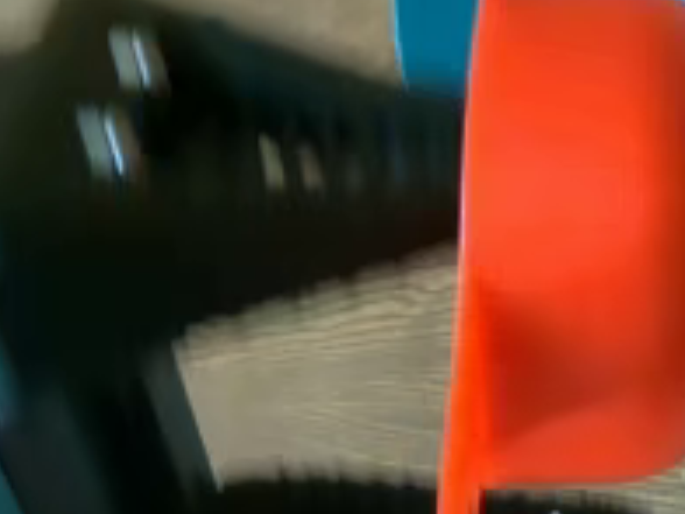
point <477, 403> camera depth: 9 cm
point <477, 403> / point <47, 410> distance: 5 cm
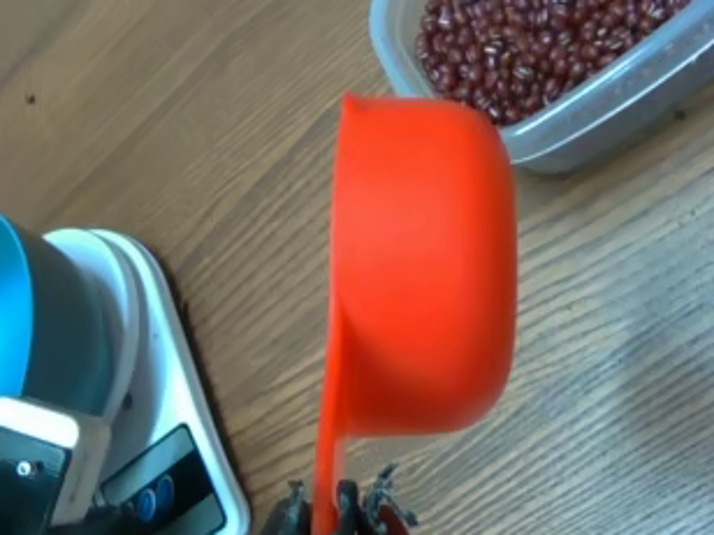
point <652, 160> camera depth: 31 cm
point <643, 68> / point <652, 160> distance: 7 cm
